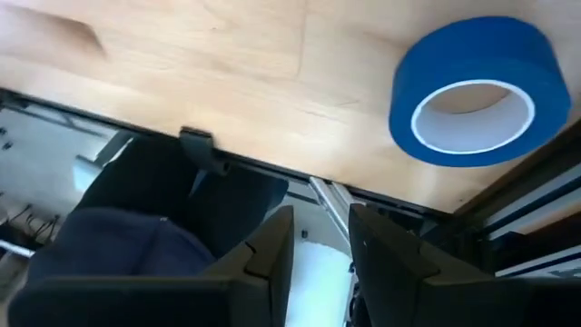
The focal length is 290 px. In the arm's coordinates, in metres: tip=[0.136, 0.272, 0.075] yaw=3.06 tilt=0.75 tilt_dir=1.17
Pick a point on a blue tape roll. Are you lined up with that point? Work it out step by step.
Blue tape roll: at (472, 91)
Going straight down, the gripper lands at: (357, 66)
Offset right in the image ≈ 0.053 m
Offset up in the image ≈ 0.004 m
Image right, in the arm's axes = (cos(yaw), sin(yaw)) = (cos(3.06), sin(3.06)) = (-0.997, 0.082)
Image up, in the arm's axes = (-sin(yaw), cos(yaw)) = (-0.082, -0.997)
Move = offset right * image right + offset up * image up = 0.053 * (-0.997, 0.082) + 0.004 * (-0.082, -0.997) = (-0.053, 0.000) m
New position = tip + move = (0.136, 0.272) + (-0.053, 0.000) = (0.083, 0.272) m
Distance to move = sqrt((-0.053)^2 + 0.000^2) = 0.053 m
Lined up (within 0.02 m)? 0.053 >= 0.02, so no
